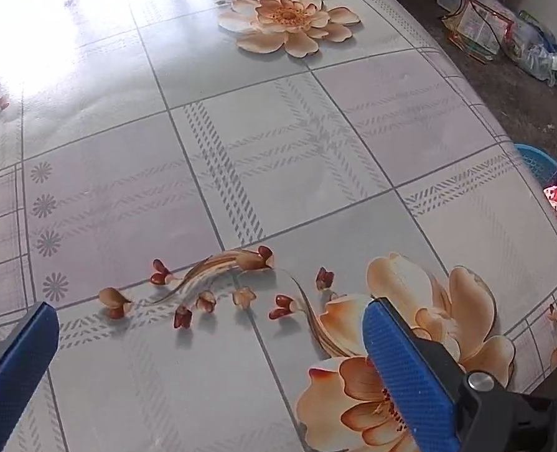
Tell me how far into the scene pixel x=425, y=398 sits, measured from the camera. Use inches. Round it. 3 in
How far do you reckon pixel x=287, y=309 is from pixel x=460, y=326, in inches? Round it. 3 in
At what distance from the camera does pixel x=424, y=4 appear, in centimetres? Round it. 116 cm
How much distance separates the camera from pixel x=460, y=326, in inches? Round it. 7 in
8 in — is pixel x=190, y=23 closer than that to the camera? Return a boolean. False
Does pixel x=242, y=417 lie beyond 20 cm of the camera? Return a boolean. False
